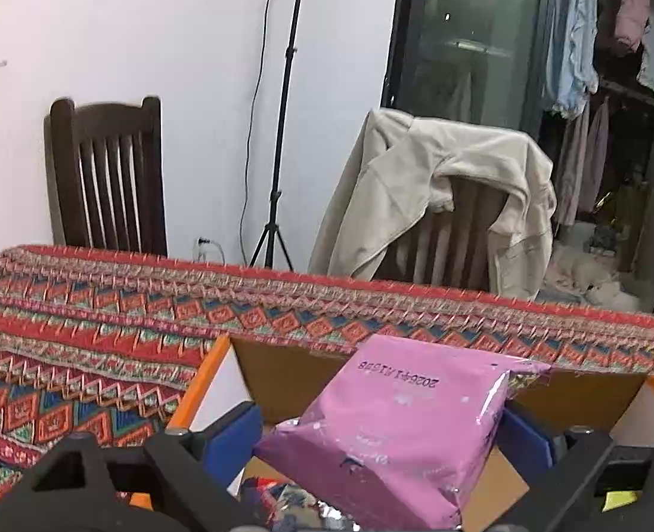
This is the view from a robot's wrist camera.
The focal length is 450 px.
### Can you estimate how far the surface at x=191, y=57 is from the pink packet at x=396, y=439? Tell me briefly.
50.8 inches

### Hey, which is nearer the camera, the surface at x=573, y=40 or the pink packet at x=396, y=439? Answer in a sentence.
Pretty sure it's the pink packet at x=396, y=439.

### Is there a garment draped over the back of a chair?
Yes, there is.

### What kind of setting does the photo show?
The photo shows an indoor room with white walls, chairs and hanging clothes in the background.

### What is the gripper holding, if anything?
A pink plastic packet.

